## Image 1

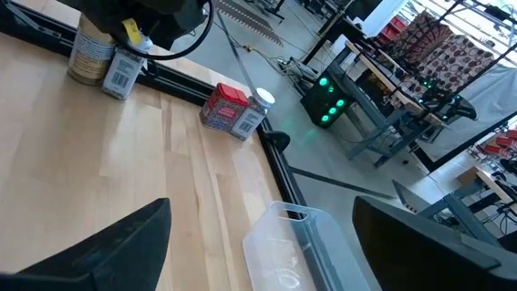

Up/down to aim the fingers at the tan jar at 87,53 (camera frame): up
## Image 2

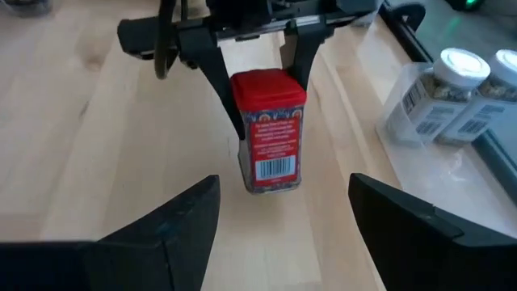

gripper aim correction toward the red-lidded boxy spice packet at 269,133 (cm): left by 0.3, then up by 0.2
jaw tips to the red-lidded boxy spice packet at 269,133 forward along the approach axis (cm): 7.3
